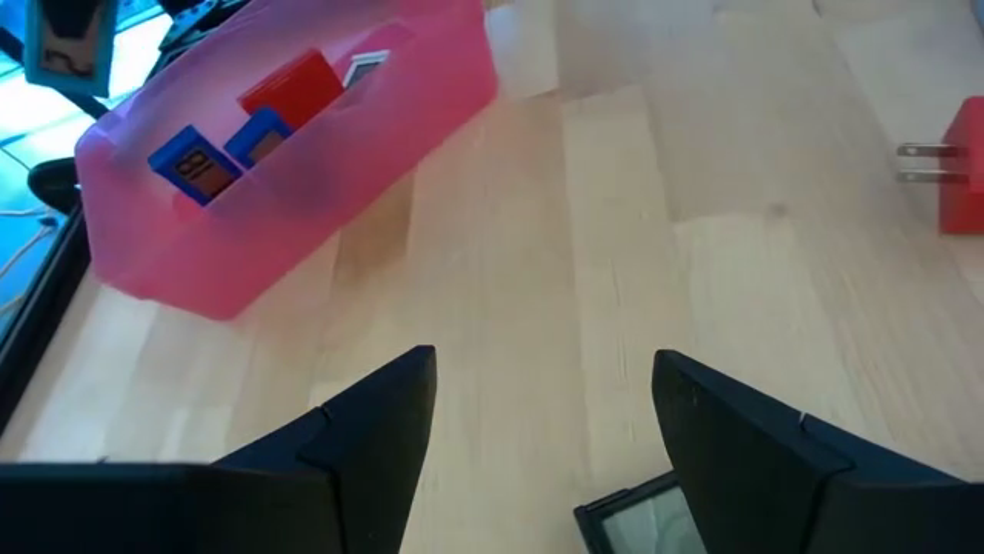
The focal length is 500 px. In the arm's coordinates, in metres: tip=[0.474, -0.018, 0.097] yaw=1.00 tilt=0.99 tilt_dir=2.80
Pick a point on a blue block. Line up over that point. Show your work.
Blue block: at (189, 162)
Spot straight below the gripper: (611, 473)
Error right in the picture ≈ -0.226 m
Error up in the picture ≈ 0.190 m
Picture right, in the arm's axes = (cos(yaw), sin(yaw)) = (cos(1.00), sin(1.00)) = (0.540, 0.841)
Picture up, in the arm's axes = (-sin(yaw), cos(yaw)) = (-0.841, 0.540)
Move = error right * picture right + error up * picture up = -0.226 * (0.540, 0.841) + 0.190 * (-0.841, 0.540) = (-0.282, -0.087) m
New position = tip + move = (0.474, -0.018) + (-0.282, -0.087) = (0.192, -0.105) m
Length of the move = sqrt((-0.282)^2 + (-0.087)^2) = 0.295 m
Lined up already (within 0.02 m)? 0.295 >= 0.02, so no
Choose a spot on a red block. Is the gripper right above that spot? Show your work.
Red block: at (299, 90)
Spot straight below the gripper: (611, 473)
Error right in the picture ≈ -0.163 m
Error up in the picture ≈ 0.241 m
Picture right, in the arm's axes = (cos(yaw), sin(yaw)) = (cos(1.00), sin(1.00)) = (0.540, 0.841)
Picture up, in the arm's axes = (-sin(yaw), cos(yaw)) = (-0.841, 0.540)
Move = error right * picture right + error up * picture up = -0.163 * (0.540, 0.841) + 0.241 * (-0.841, 0.540) = (-0.291, -0.007) m
New position = tip + move = (0.474, -0.018) + (-0.291, -0.007) = (0.183, -0.025) m
Length of the move = sqrt((-0.291)^2 + (-0.007)^2) = 0.291 m
Lined up (within 0.02 m)? 0.291 >= 0.02, so no
